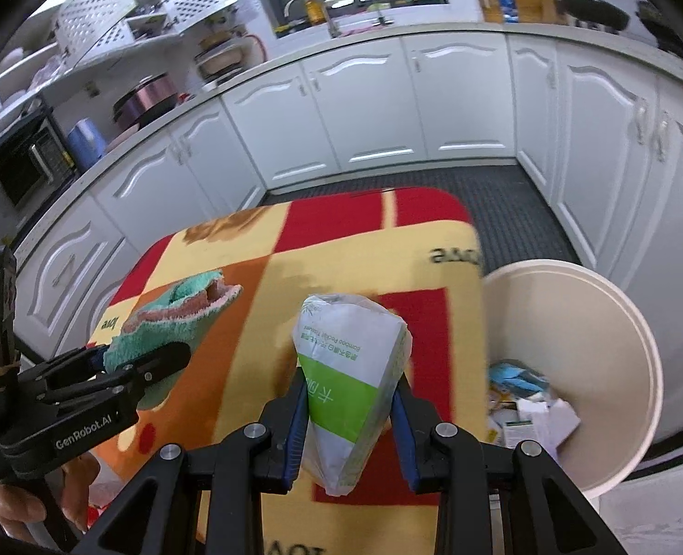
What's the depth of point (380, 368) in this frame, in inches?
3.7 in.
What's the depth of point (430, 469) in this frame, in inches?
2.3 in.
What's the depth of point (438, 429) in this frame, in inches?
2.8 in.
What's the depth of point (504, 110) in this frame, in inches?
39.8 in.
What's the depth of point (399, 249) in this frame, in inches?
10.3 in.
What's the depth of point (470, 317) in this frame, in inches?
7.7 in.
